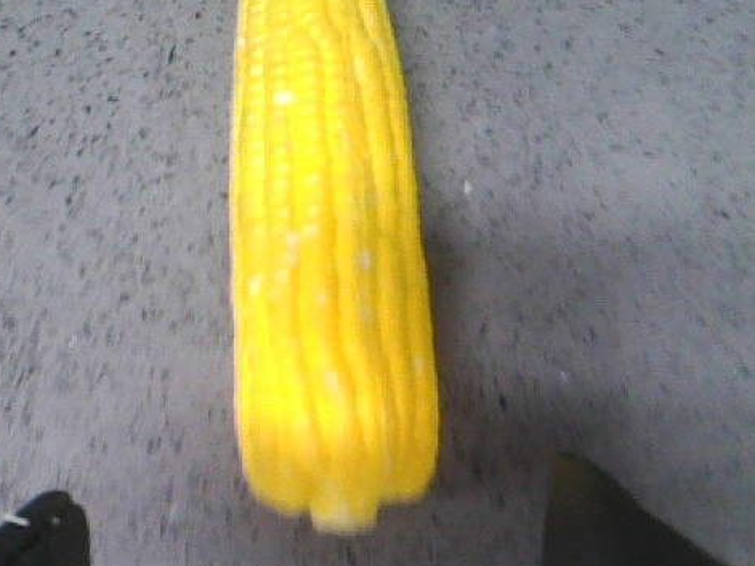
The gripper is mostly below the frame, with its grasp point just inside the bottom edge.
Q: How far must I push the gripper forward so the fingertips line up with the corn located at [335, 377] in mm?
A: The corn located at [335, 377] is 64 millimeters ahead.
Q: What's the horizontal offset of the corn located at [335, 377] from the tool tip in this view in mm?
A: 3 millimeters to the right, more or less.
